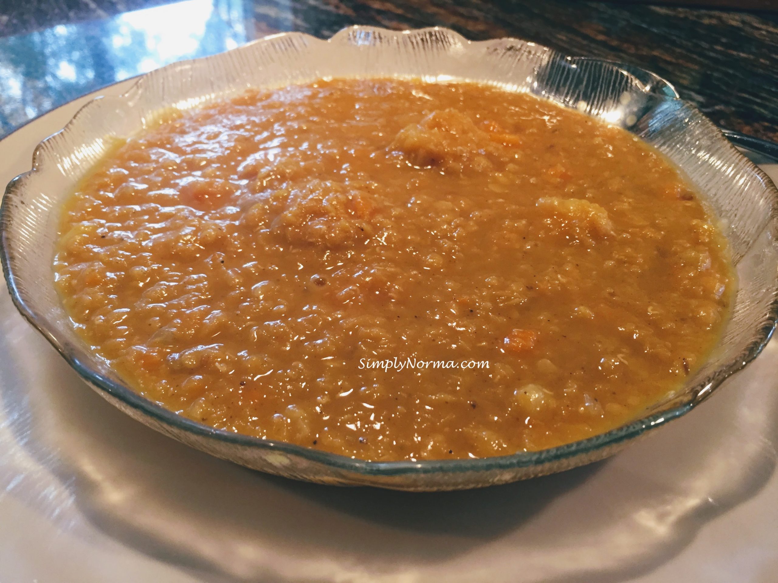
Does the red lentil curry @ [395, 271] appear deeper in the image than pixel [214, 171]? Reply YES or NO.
NO.
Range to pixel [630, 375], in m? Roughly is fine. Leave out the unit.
0.14
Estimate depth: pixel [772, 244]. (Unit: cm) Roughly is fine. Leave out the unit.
16
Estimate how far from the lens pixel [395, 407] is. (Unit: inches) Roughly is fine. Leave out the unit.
5
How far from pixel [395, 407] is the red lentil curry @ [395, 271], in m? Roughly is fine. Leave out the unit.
0.03
